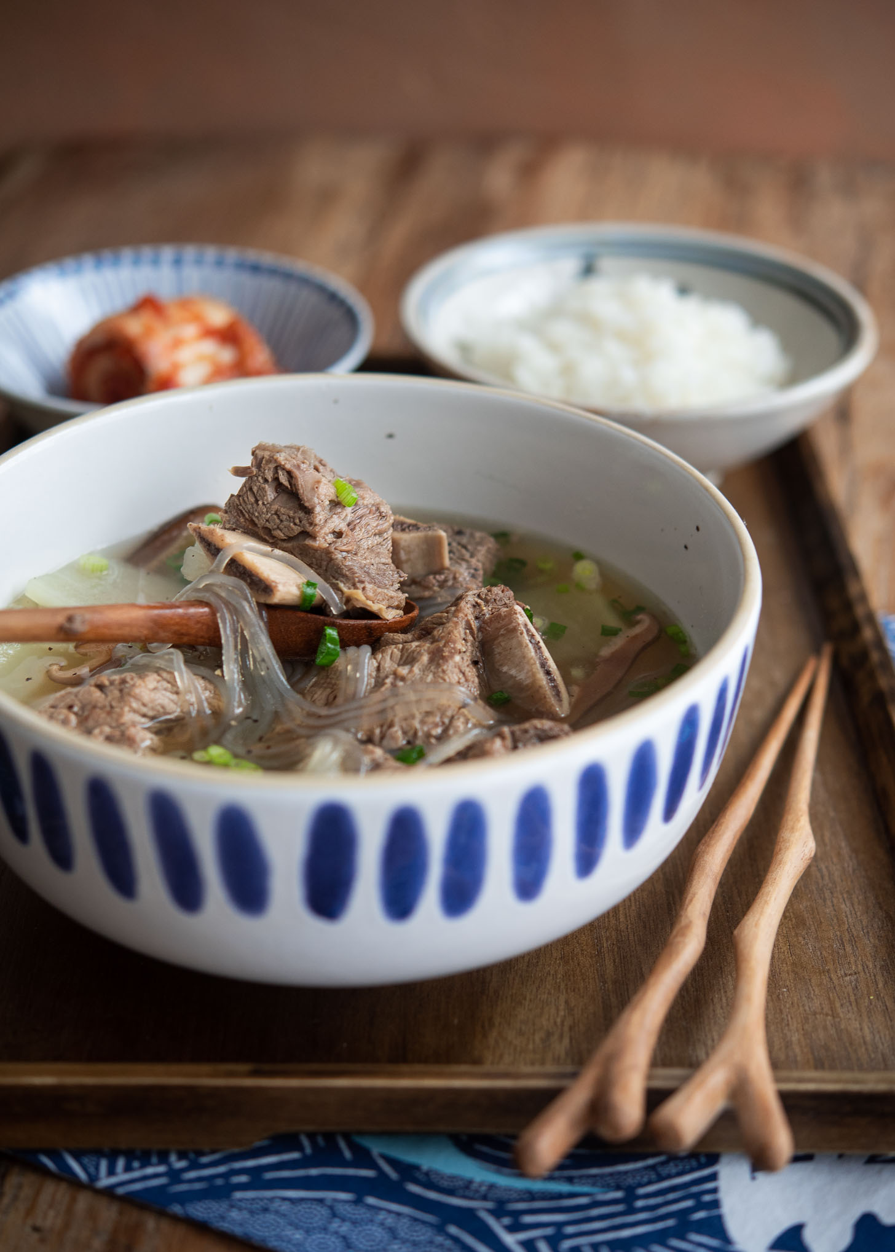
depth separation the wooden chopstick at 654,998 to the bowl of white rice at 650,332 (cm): 25.1
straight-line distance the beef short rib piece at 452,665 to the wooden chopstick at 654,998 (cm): 9.2
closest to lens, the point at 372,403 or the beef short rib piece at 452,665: beef short rib piece at 452,665
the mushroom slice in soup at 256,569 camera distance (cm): 40.4
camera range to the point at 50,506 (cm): 42.8
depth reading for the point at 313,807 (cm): 31.8
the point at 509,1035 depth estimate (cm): 35.7
